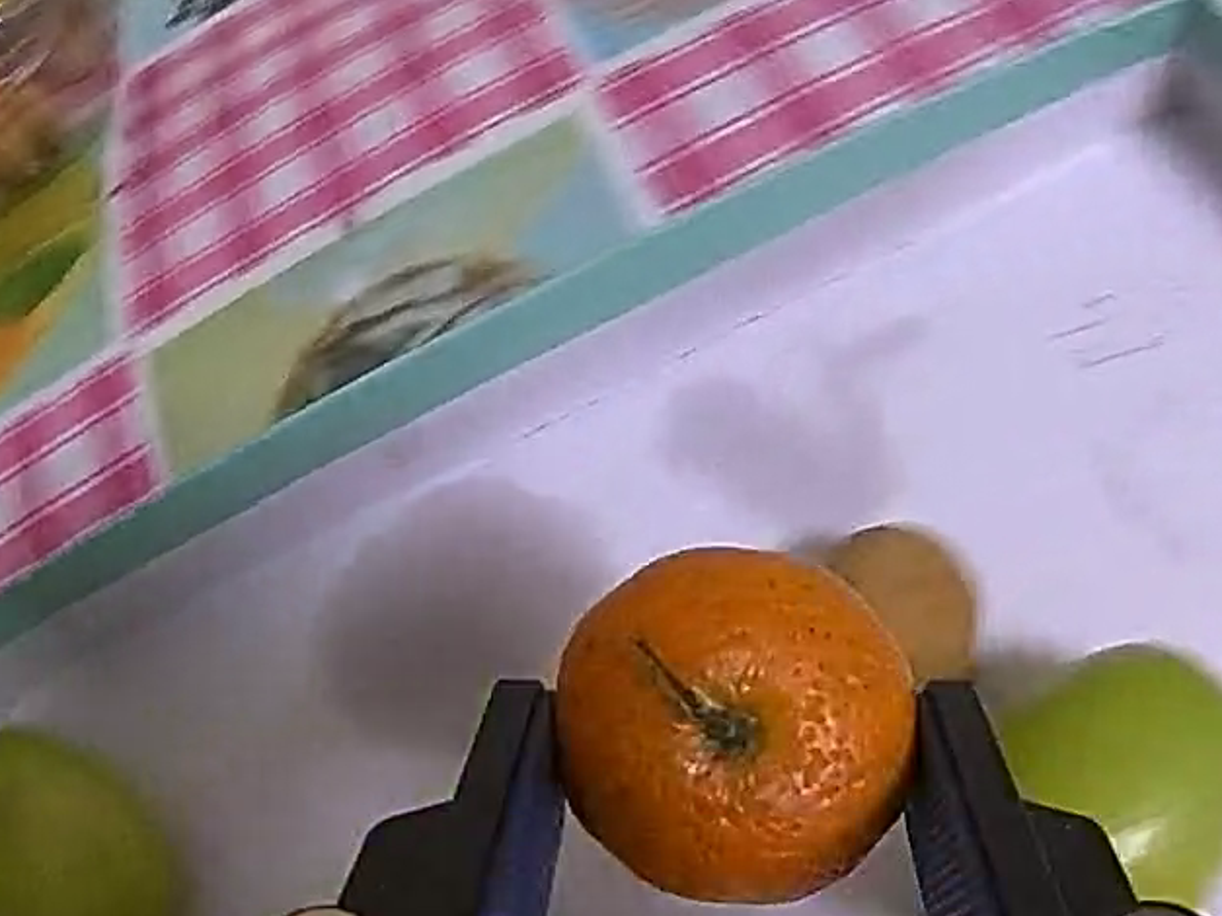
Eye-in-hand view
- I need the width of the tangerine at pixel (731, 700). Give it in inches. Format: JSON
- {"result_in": 1.4}
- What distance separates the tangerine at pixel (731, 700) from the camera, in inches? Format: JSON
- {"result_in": 4.3}
